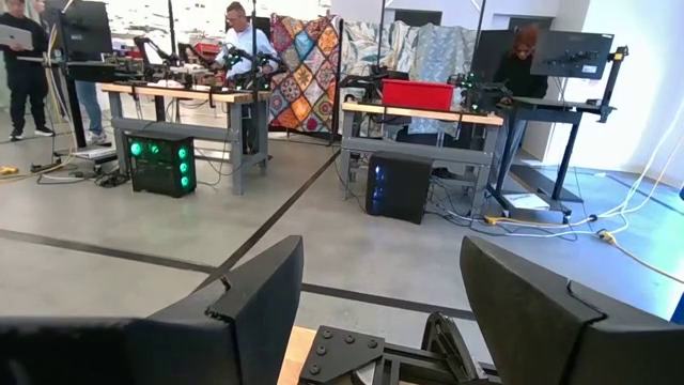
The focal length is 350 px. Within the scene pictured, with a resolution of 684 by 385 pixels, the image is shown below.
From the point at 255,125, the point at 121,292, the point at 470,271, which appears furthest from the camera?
the point at 255,125

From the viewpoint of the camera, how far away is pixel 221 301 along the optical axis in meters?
0.066

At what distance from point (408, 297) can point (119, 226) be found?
6.445 feet

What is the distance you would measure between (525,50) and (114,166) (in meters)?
3.726

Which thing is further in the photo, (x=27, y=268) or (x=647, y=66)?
(x=647, y=66)

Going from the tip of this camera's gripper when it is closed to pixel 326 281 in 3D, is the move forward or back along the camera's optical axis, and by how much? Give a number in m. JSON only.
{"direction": "forward", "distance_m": 1.794}

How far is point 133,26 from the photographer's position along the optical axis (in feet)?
11.455

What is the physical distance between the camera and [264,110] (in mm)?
3306

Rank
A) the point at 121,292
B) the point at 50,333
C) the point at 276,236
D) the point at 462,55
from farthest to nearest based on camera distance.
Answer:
1. the point at 462,55
2. the point at 276,236
3. the point at 121,292
4. the point at 50,333

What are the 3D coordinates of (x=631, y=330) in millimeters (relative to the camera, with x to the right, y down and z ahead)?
(44, 21, 53)

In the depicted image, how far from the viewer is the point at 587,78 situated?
2617 millimetres

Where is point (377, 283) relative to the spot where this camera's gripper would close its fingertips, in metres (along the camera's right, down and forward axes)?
(0.172, 0.472, 1.819)

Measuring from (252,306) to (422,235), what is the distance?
254.7cm

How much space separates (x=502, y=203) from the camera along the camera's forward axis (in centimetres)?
298.5

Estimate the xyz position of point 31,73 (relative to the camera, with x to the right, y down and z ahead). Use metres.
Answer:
(-3.113, -1.216, 3.398)

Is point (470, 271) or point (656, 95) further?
point (656, 95)

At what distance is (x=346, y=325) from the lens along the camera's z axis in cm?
159.2

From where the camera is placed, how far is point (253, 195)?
10.000 feet

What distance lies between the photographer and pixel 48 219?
2.329m

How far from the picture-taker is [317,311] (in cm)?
166.8

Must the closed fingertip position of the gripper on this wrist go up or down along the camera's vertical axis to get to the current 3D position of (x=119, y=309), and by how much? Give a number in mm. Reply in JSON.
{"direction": "down", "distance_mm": 503}

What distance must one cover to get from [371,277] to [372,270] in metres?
0.080

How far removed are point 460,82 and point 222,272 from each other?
2.397 metres

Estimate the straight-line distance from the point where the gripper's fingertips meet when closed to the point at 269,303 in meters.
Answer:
0.040

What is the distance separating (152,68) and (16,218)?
59.64 inches

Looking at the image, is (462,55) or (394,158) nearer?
(394,158)

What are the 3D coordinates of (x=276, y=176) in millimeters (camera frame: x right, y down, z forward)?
(-713, -195, 3583)
